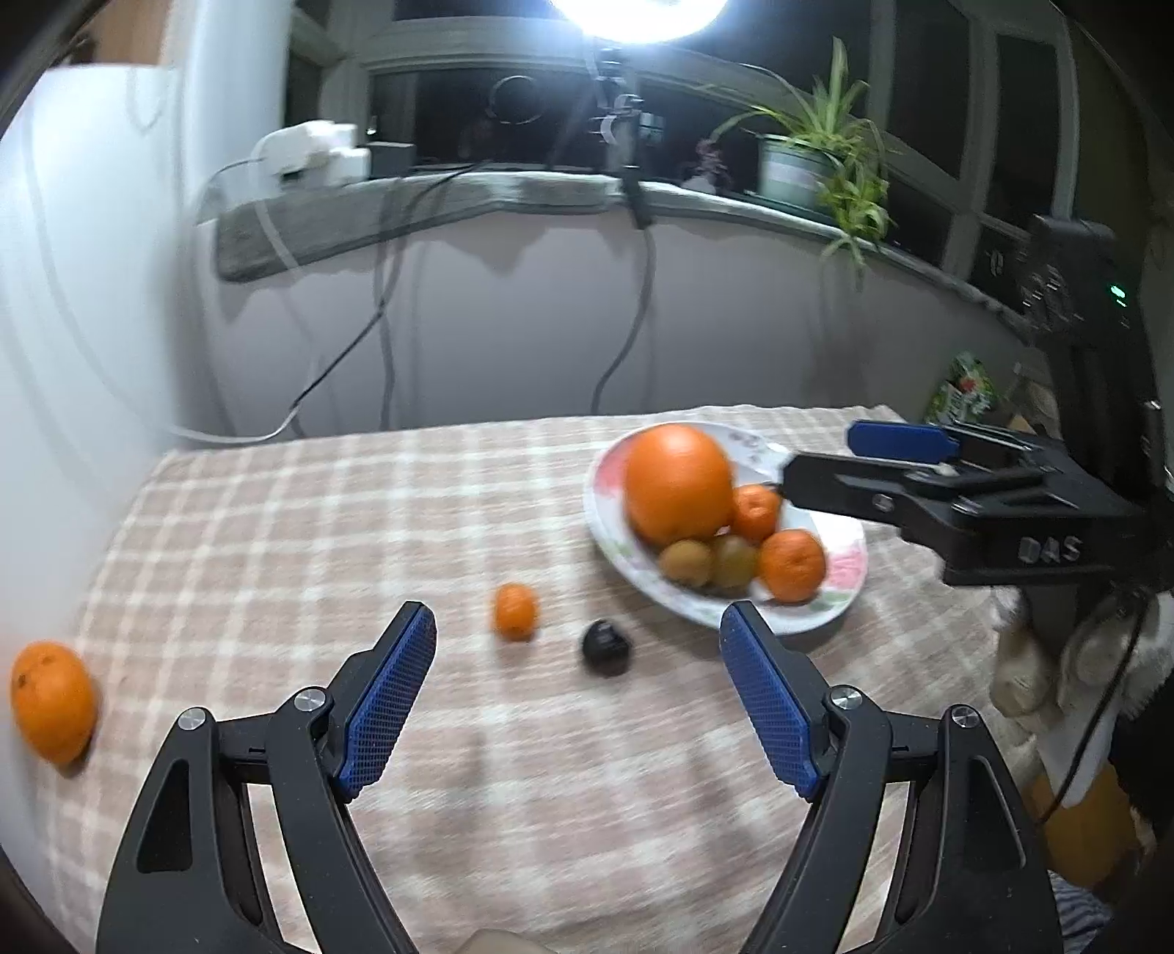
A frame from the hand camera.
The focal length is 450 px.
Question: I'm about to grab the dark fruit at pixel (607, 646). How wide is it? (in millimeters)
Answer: Approx. 24 millimetres

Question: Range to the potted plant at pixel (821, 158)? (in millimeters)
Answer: Approx. 406 millimetres

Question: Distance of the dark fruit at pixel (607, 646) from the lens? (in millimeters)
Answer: Approx. 200 millimetres

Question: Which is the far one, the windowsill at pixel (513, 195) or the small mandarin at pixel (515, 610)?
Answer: The windowsill

